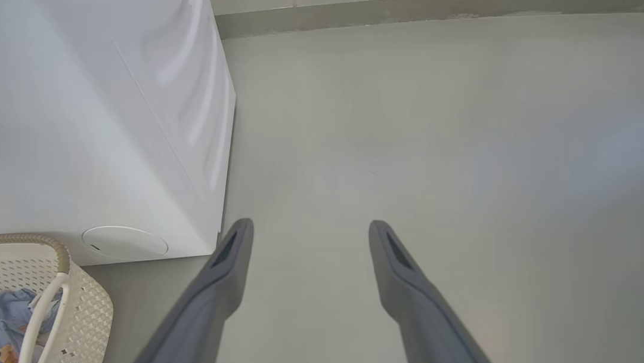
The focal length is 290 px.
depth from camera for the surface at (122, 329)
~0.381 metres
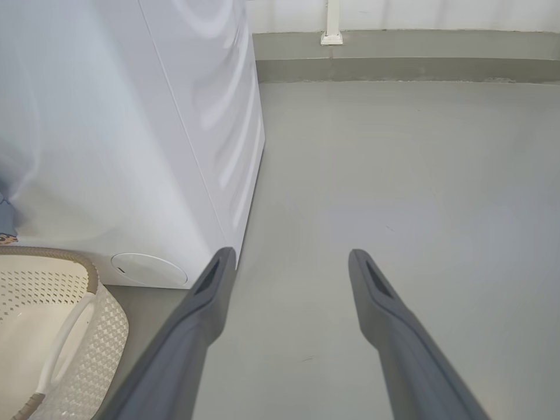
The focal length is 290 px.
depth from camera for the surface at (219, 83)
~0.366 metres
